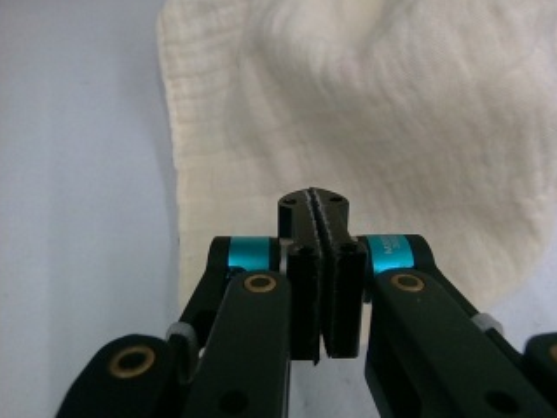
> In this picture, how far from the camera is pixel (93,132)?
It's about 0.167 metres away.
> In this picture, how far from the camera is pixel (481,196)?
It's about 0.141 metres away.
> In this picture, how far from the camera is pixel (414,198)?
It's about 0.145 metres away.
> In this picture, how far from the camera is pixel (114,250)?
It's about 0.140 metres away.
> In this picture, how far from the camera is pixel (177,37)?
It's about 0.193 metres away.
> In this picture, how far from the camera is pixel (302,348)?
It's about 0.077 metres away.
